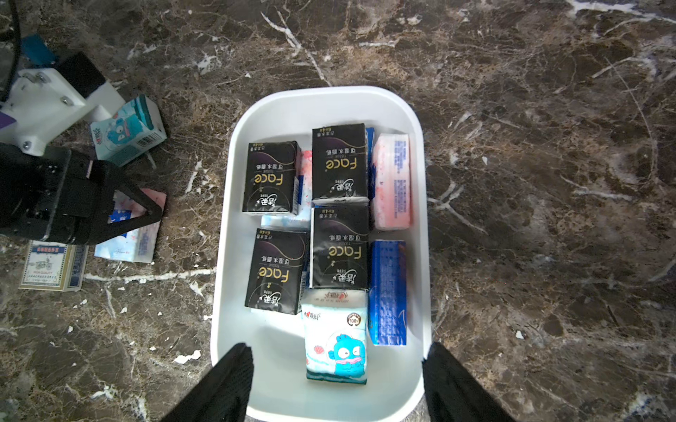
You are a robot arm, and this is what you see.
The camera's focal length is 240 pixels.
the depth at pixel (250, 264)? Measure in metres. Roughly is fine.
~0.22 metres

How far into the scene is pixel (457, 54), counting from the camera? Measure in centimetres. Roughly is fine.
~27 centimetres

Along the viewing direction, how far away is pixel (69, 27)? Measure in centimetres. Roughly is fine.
~35 centimetres

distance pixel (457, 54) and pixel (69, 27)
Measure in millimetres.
~542 millimetres

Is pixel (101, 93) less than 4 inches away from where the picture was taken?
No

